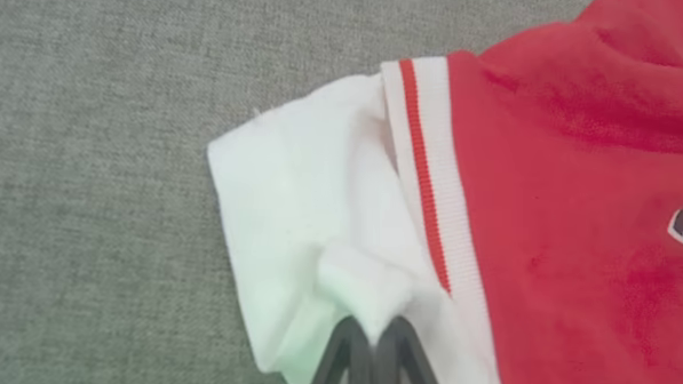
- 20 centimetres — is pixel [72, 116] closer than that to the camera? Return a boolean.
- True
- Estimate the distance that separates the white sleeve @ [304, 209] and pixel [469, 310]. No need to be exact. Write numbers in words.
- Four centimetres
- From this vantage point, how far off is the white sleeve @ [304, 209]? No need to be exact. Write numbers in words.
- Twelve centimetres
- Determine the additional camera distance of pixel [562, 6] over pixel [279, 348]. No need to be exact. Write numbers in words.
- Seven centimetres
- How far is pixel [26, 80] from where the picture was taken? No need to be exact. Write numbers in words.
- Thirteen centimetres
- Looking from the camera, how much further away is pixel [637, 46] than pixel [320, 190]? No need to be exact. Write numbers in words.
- Five centimetres
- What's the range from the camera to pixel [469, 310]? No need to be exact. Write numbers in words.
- Twelve centimetres
